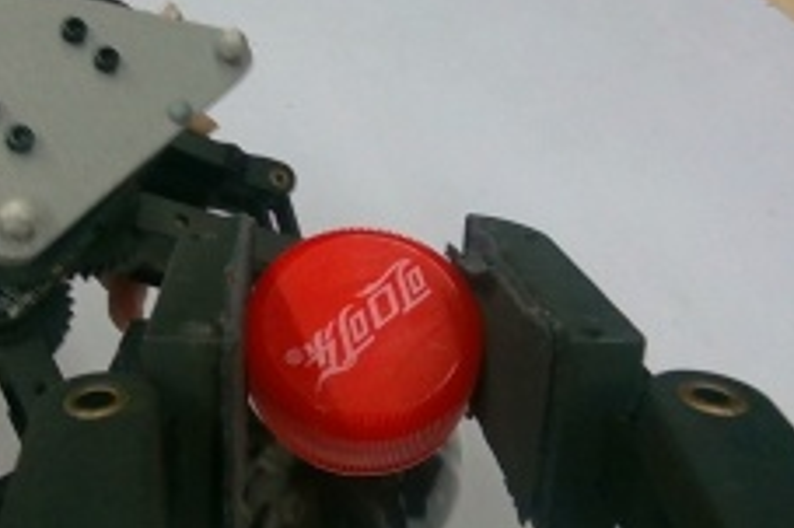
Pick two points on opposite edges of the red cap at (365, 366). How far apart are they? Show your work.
True size ≈ 3.1 cm
Endpoints: (365, 229), (365, 477)
Size in pixels = 477 − 229 = 248 px
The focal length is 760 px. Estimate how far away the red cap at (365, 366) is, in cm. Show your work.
Distance = focal length × true size / size in pixels = 760 × 3.1 / 248 = 9.5 cm
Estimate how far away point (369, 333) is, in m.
0.09
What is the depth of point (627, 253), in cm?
34.8
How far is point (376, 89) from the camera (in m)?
0.42
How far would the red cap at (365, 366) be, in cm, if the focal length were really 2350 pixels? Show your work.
Distance = focal length × true size / size in pixels = 2350 × 3.1 / 248 = 29.4 cm
